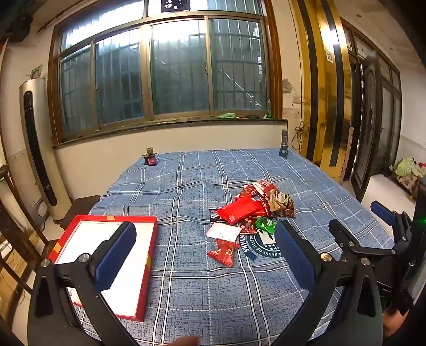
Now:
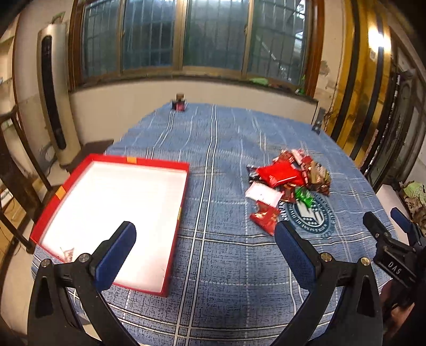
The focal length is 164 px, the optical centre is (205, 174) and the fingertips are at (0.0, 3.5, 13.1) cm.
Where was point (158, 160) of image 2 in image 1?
[131, 216]
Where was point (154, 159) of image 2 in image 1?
[128, 215]
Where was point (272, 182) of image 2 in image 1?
[231, 219]
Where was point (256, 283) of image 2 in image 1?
[218, 308]
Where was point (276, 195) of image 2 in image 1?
[235, 230]
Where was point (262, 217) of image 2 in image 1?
[217, 253]
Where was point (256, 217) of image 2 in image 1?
[213, 254]
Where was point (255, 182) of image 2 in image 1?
[215, 223]
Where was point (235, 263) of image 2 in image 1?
[198, 294]
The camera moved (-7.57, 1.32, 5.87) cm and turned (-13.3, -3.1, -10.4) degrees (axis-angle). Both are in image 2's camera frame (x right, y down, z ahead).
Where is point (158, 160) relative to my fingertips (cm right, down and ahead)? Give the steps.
Same point in image 1: (131, 216)
Lens distortion: too large to triangulate
Depth ≈ 34.9 cm
Right of the camera ≈ -10.2 cm
Down from the camera ≈ -3.1 cm
Offset = (right, down, depth) − fingertips = (-10.2, -3.1, 34.9) − (0.0, 3.5, 13.1) = (-10.2, -6.6, 21.8) cm
Between the fingers? no
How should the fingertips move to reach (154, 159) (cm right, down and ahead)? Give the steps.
Same point in image 1: (128, 215)
Lens distortion: too large to triangulate
Depth ≈ 34.9 cm
Right of the camera ≈ -11.2 cm
Down from the camera ≈ -3.4 cm
Offset = (right, down, depth) − fingertips = (-11.2, -3.4, 34.9) − (0.0, 3.5, 13.1) = (-11.2, -6.9, 21.8) cm
Between the fingers? no
